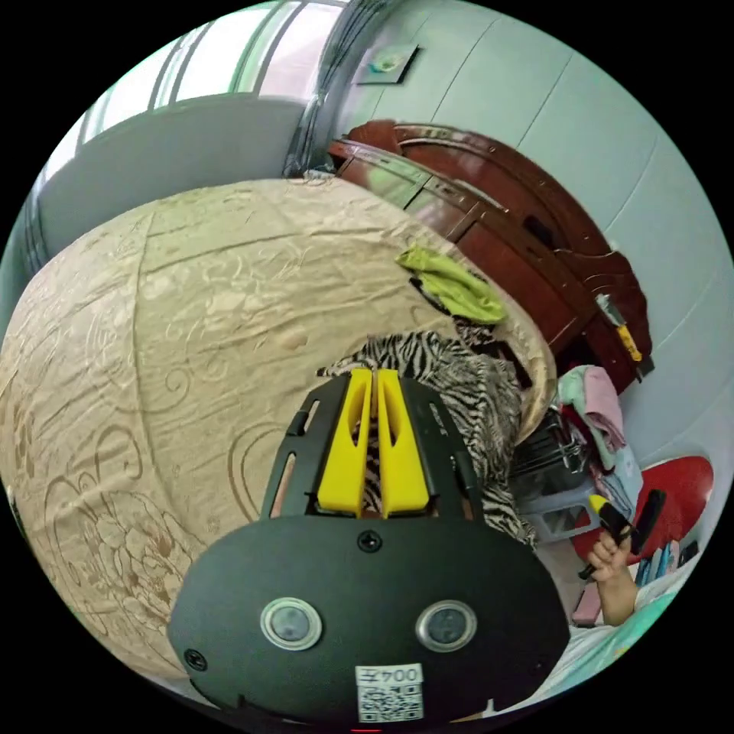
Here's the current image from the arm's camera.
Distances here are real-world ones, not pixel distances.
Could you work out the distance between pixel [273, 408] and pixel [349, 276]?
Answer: About 46.0 cm, straight-line.
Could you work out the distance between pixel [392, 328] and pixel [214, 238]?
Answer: About 65.2 cm, straight-line.
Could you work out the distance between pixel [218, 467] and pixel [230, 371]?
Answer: About 17.2 cm, straight-line.
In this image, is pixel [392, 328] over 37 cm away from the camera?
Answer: Yep
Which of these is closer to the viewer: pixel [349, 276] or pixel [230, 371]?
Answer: It's pixel [230, 371].
